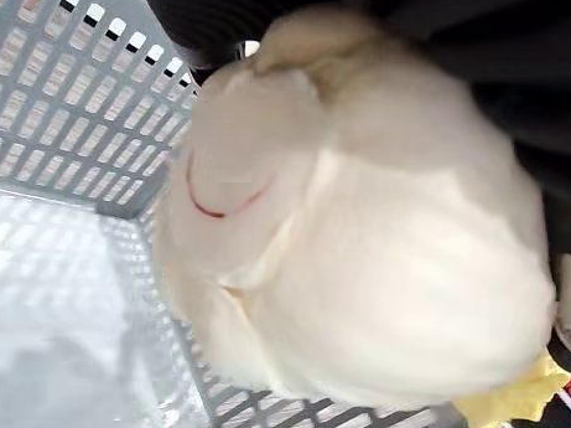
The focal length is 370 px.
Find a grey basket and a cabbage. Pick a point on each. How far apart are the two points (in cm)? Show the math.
Grey basket: at (46, 107), depth ≈ 23.7 cm
Cabbage: at (356, 266), depth ≈ 6.6 cm
Offset across the image ≈ 21.2 cm
Depth offset = 23.7 - 6.6 = 17.1 cm
Distance = √(offset across the image² + depth offset²) = √(21.2² + 17.1²) = 27.2 cm
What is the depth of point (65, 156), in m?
0.271
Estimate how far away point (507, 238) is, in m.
0.069
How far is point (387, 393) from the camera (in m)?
0.079
